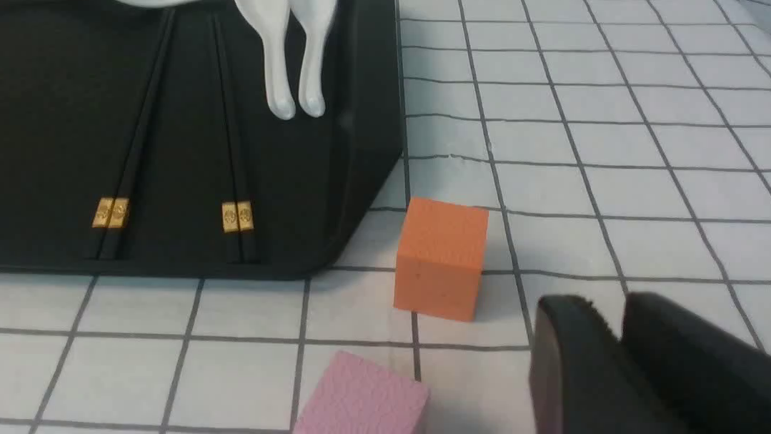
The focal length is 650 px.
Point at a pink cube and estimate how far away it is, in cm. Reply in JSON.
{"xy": [361, 397], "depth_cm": 20.9}
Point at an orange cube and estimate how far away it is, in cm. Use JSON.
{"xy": [441, 258], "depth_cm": 24.6}
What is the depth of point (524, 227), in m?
0.310
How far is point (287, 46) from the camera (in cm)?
42.2
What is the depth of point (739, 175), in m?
0.341
